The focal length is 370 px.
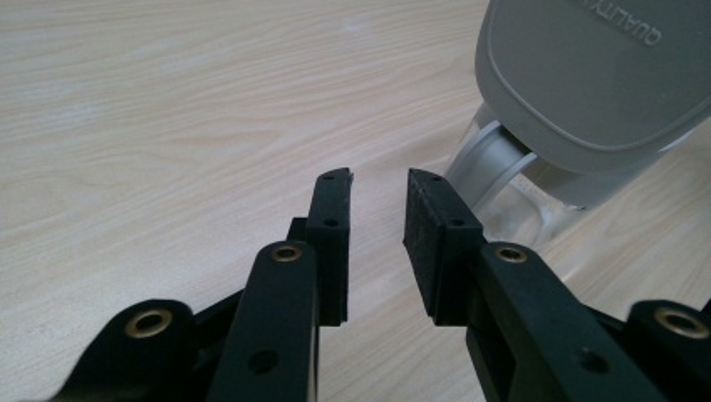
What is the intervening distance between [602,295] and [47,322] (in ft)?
0.953

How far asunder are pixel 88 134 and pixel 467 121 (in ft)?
0.868

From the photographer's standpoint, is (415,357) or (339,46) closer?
(415,357)

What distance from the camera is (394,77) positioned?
1.027 ft

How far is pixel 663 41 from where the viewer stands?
97mm

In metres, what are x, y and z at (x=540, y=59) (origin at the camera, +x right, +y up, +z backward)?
(0.063, 0.048, -0.122)

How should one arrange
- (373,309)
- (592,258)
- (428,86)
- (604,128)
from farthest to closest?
(428,86)
(592,258)
(373,309)
(604,128)

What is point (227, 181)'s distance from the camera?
0.708 ft

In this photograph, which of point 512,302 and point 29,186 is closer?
point 512,302

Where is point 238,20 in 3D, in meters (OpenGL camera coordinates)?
(-0.103, 0.159, -0.318)

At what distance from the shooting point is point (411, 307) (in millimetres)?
191

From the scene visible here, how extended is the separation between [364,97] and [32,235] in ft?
0.729

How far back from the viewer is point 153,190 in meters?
0.203

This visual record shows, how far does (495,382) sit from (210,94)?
25.4 cm

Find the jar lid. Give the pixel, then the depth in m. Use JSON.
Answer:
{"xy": [589, 76], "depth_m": 0.113}

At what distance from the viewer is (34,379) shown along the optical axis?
14.3 centimetres

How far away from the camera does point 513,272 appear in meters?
0.071

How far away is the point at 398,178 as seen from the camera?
0.245 m
